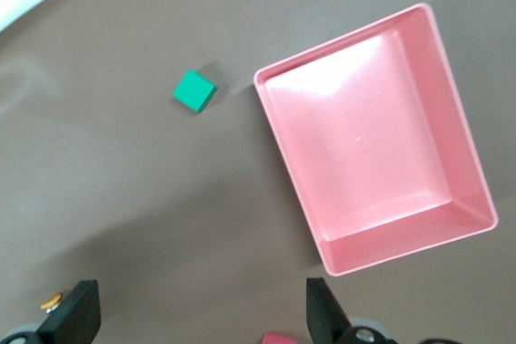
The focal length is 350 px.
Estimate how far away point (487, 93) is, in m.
0.542
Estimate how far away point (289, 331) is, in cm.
65.3
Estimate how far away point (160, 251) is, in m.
0.658
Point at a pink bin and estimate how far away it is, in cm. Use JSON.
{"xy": [365, 111], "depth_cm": 56.9}
